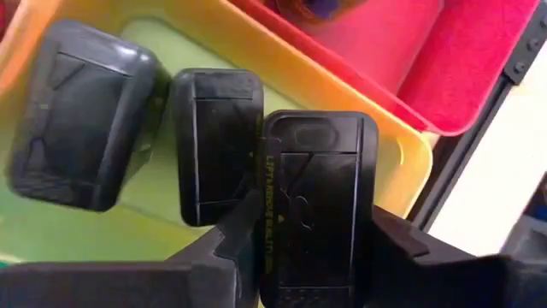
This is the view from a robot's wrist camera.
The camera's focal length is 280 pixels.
The dark grey rectangular tin near (316, 192) is located 3.5 cm from the end effector's fingertips.
